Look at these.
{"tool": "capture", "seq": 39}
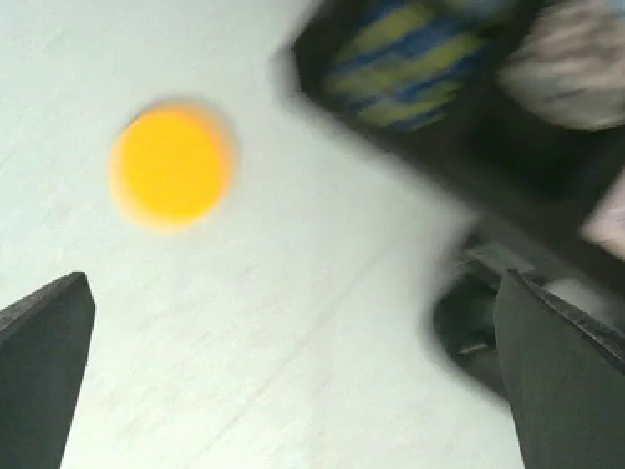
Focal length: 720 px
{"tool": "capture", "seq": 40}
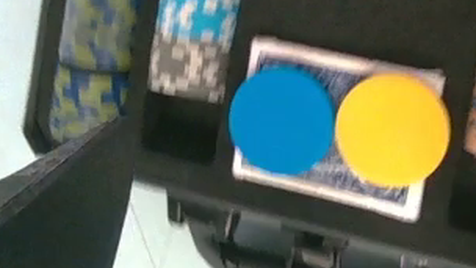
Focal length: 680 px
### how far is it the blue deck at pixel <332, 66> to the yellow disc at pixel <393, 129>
around 1.6 inches

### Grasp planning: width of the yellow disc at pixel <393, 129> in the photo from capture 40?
around 2.0 inches

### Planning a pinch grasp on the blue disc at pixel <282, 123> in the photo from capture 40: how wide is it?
around 2.0 inches

